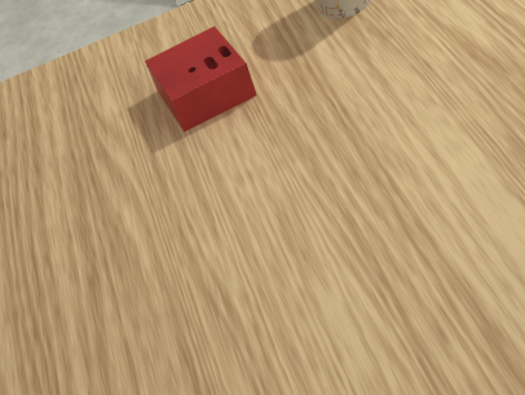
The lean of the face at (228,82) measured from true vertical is 1 deg.
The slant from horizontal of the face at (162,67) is 0 deg.
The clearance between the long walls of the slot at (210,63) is 1.1 centimeters.
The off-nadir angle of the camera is 47 deg.
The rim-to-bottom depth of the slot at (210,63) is 1.0 centimeters.
